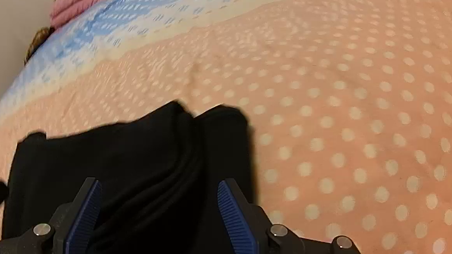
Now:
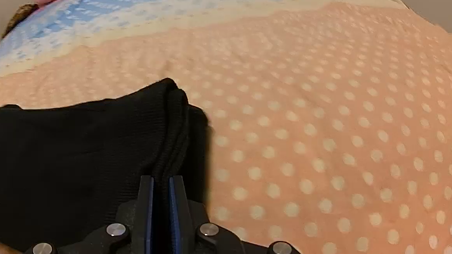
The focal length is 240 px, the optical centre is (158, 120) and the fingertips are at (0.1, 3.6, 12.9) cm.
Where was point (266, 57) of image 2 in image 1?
[295, 42]
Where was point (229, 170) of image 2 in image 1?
[277, 170]
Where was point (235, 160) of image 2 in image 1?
[282, 158]
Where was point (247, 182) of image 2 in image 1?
[298, 180]
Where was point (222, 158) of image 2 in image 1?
[268, 158]
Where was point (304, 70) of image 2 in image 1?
[337, 50]
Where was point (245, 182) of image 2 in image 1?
[295, 180]
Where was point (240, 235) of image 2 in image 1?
[300, 235]
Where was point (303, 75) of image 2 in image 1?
[337, 55]
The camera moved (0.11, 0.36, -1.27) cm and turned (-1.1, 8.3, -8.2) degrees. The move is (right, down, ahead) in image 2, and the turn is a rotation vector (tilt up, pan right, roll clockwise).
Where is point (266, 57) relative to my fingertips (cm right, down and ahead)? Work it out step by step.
Match in image 1: (295, 42)
Lens distortion: too large to triangulate
Depth ~ 24.0 cm
Right of the camera ~ 12.0 cm
Down from the camera ~ -6.9 cm
From the fingertips = (right, down, depth) - fingertips = (12.0, -6.9, 24.0) - (0.1, 3.6, 12.9) = (11.9, -10.5, 11.1) cm
Would closing now pinch that exact spot? no
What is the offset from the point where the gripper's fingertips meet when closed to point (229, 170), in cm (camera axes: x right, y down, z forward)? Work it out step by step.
Match in image 1: (277, 170)
Lens distortion: too large to triangulate
Depth ~ 16.8 cm
Right of the camera ~ 5.2 cm
Down from the camera ~ 3.7 cm
From the fingertips = (right, down, depth) - fingertips = (5.2, 3.7, 16.8) - (0.1, 3.6, 12.9) = (5.1, 0.1, 3.9) cm
Would closing now pinch that exact spot? no
